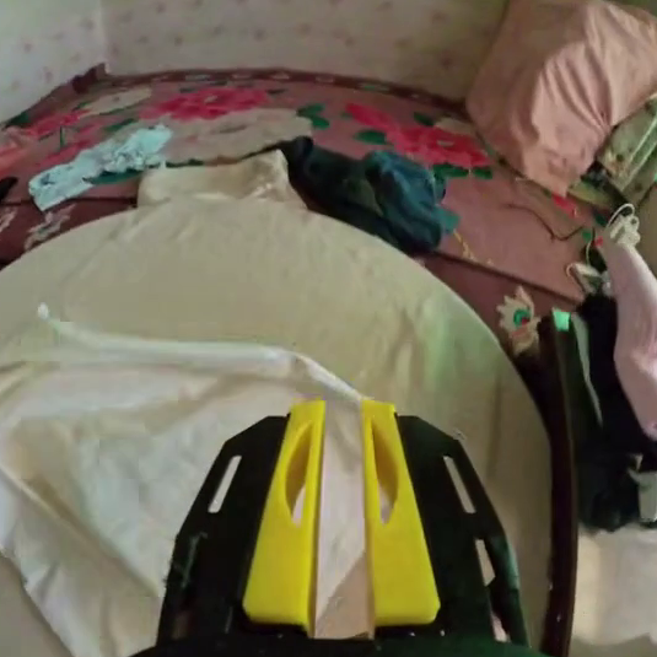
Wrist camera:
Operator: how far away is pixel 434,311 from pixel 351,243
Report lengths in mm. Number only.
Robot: 179
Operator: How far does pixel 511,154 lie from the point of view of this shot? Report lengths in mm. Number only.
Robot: 1160
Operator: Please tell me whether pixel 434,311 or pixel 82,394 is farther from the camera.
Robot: pixel 434,311
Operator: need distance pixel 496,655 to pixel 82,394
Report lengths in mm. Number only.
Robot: 461
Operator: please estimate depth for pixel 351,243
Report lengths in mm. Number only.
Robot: 570
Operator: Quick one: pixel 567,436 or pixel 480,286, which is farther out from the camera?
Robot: pixel 480,286
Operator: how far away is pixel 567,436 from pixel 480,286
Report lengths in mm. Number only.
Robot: 362
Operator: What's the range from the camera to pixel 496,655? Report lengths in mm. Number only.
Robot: 33
